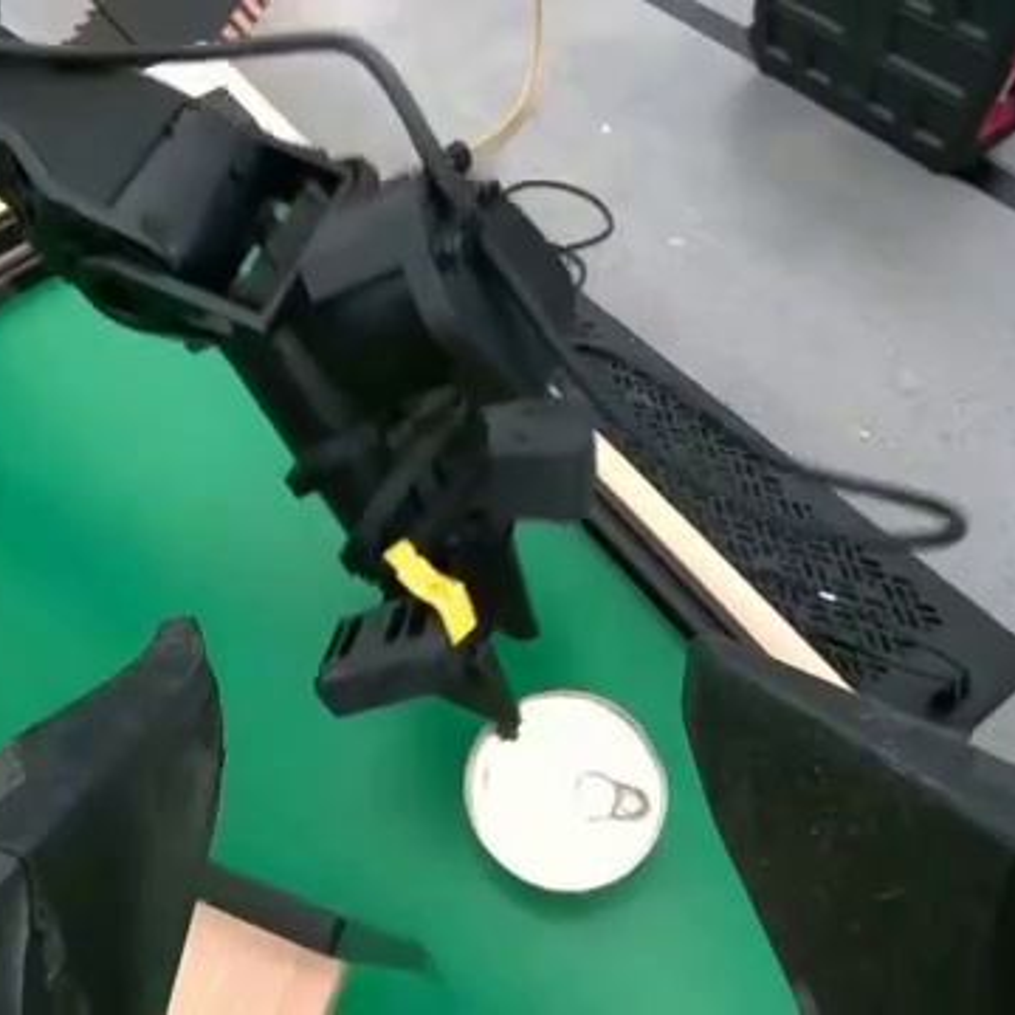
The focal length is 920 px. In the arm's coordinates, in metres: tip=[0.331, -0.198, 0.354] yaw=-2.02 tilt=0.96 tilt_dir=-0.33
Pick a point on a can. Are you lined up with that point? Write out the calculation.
Can: pixel (570, 804)
Going straight down, the gripper lands at: (530, 997)
Offset right in the picture ≈ 0.025 m
Offset up in the picture ≈ 0.069 m
Picture right, in the arm's axes = (cos(yaw), sin(yaw)) = (cos(-2.02), sin(-2.02)) = (-0.434, -0.901)
Picture up, in the arm's axes = (-sin(yaw), cos(yaw)) = (0.901, -0.434)
Move = offset right * picture right + offset up * picture up = 0.025 * (-0.434, -0.901) + 0.069 * (0.901, -0.434) = (0.051, -0.052) m
New position = tip + move = (0.331, -0.198) + (0.051, -0.052) = (0.382, -0.250) m
Distance to move = sqrt(0.051^2 + (-0.052)^2) = 0.073 m
Lined up (within 0.02 m)? 0.073 >= 0.02, so no
